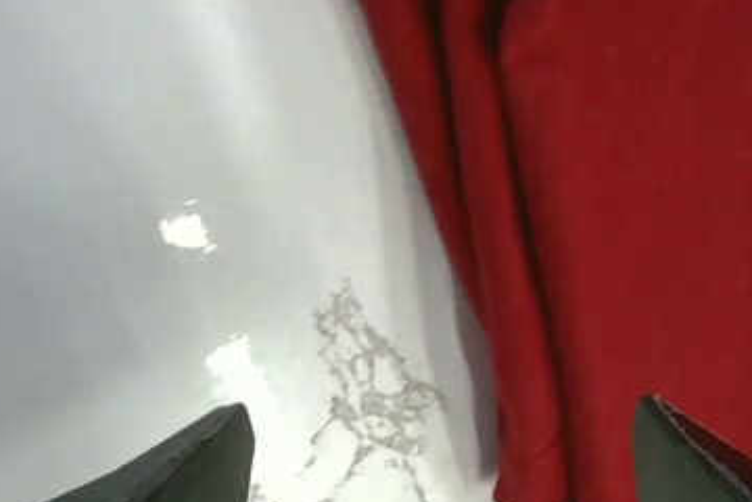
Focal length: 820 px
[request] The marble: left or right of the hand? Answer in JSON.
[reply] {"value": "left"}
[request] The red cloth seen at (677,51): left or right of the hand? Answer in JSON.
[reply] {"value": "right"}
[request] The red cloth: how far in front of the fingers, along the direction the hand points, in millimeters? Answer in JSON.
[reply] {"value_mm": 92}
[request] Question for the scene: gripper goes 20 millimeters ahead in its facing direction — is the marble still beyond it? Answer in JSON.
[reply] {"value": true}
